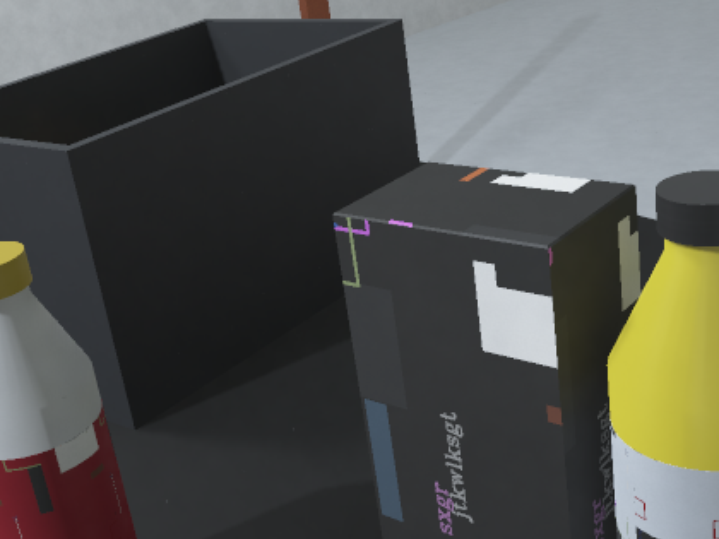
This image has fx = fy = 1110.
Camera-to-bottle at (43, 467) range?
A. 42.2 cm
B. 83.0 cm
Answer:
A.
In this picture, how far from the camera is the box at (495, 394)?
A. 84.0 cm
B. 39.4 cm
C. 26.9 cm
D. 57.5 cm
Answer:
B.
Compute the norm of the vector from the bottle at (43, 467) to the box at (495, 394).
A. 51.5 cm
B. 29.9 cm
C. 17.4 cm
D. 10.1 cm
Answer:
C.
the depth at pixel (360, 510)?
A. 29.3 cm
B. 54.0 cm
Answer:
B.
